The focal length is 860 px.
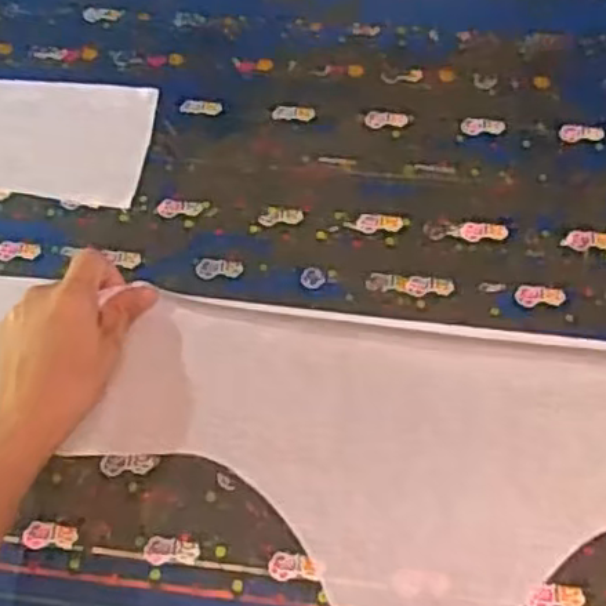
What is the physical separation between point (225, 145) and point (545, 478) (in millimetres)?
344

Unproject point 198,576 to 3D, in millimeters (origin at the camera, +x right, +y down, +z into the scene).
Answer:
(-63, 162, 521)

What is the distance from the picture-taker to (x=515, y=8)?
2.469ft

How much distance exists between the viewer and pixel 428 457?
0.54 metres

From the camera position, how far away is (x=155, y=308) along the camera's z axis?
58.3 centimetres

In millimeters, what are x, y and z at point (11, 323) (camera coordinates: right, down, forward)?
(-182, 13, 529)

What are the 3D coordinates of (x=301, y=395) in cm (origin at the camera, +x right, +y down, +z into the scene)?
(-0.2, 5.9, 56.6)

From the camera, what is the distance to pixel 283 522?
534mm

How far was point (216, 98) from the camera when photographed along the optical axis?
70.9cm

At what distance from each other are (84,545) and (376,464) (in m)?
0.18

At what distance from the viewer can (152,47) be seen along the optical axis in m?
0.74

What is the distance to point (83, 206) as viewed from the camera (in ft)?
2.15

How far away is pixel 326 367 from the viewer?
1.869 feet

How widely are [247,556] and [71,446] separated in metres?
0.13

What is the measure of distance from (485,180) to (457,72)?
113mm

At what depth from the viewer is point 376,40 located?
74.0 cm

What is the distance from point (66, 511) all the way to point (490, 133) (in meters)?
0.42

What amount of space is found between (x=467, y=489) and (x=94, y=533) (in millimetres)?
228
